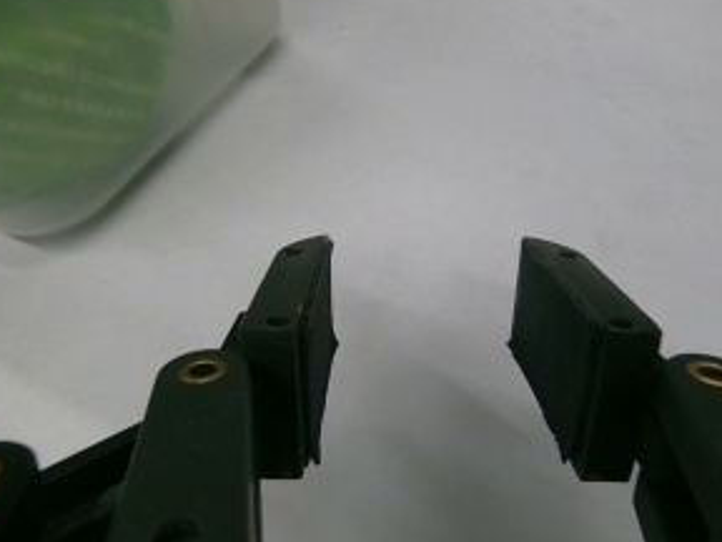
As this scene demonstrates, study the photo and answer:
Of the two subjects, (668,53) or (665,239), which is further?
(668,53)

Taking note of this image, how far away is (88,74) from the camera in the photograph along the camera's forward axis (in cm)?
13.4

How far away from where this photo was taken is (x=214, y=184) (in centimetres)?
16.9

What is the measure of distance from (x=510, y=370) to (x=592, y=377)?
0.168 ft

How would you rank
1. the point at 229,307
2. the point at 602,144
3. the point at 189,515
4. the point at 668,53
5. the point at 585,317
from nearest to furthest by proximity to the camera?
the point at 189,515 → the point at 585,317 → the point at 229,307 → the point at 602,144 → the point at 668,53

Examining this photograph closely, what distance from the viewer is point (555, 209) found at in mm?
151

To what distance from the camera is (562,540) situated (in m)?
0.102

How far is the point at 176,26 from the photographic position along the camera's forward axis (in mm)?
155

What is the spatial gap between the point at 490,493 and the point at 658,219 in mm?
89

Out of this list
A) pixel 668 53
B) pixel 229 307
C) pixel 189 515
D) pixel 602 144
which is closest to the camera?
pixel 189 515

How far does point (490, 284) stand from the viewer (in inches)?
5.44

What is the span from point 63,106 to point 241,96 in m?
0.073

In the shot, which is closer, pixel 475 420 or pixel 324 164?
pixel 475 420

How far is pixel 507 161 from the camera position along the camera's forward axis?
0.164 meters

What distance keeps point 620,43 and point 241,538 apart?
21.1 cm

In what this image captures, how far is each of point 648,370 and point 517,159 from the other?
106 millimetres

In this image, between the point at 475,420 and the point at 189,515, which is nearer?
the point at 189,515

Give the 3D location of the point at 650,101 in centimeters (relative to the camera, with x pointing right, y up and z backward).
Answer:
(9.5, 5.6, -17.5)

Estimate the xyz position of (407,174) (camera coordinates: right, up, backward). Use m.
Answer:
(0.014, 0.029, -0.165)

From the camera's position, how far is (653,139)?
165 millimetres

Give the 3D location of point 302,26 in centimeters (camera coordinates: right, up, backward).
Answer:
(-2.4, 9.9, -22.0)

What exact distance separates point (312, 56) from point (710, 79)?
0.141 metres

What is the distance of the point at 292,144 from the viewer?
0.177 metres
